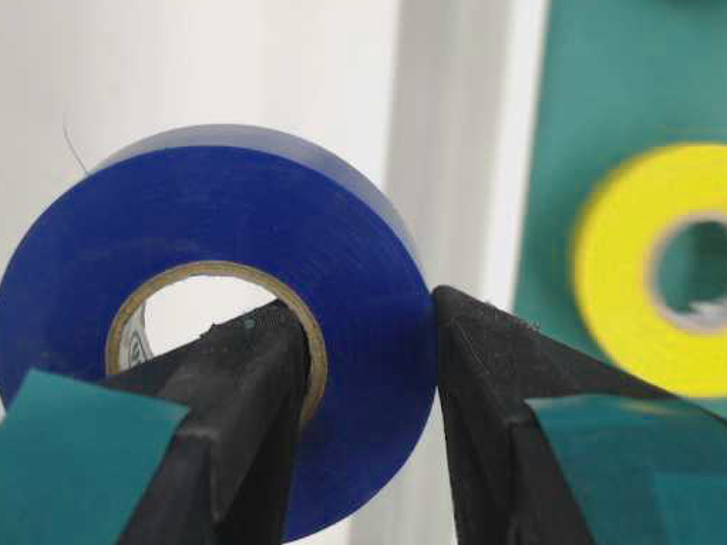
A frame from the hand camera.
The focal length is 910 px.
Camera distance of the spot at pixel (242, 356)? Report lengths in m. About 0.113 metres.
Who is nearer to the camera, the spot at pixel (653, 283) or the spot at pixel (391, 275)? The spot at pixel (391, 275).
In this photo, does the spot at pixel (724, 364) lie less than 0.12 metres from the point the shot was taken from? No.
